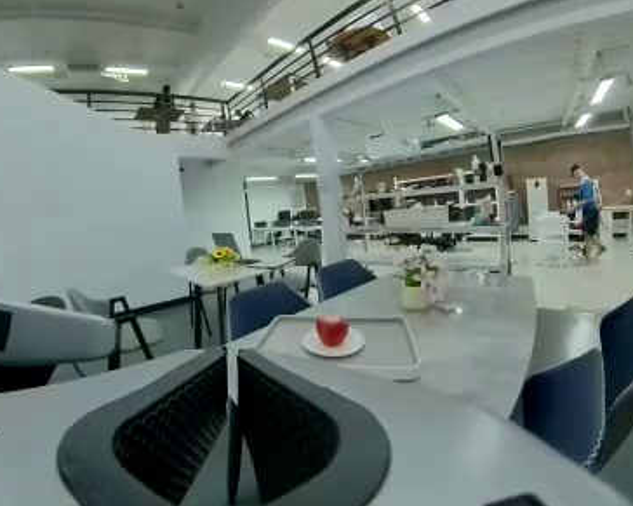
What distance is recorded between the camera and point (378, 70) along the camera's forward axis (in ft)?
8.762

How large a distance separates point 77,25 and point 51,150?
175.32 inches

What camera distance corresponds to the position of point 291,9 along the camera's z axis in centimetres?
365.4

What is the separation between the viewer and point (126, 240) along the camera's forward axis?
7.373ft

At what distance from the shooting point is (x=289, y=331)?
2.580ft

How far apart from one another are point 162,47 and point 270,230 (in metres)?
4.859

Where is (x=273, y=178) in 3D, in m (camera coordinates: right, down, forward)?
(-0.926, -1.718, 5.857)

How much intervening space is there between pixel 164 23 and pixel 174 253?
4841mm

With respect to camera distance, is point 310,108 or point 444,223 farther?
point 310,108

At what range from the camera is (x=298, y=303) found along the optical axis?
42.14 inches

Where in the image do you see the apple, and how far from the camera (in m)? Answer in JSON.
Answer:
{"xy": [334, 331], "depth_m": 0.666}

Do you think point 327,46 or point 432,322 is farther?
point 327,46

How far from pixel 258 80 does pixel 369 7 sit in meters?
2.422

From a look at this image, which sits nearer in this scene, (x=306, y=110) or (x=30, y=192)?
(x=30, y=192)

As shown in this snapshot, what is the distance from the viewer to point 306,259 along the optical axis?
2359mm

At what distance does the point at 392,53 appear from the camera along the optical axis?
2.437 metres

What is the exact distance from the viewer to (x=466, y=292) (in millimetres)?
1010

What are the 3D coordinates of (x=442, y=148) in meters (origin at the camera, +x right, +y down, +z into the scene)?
(1.377, -1.046, 2.702)
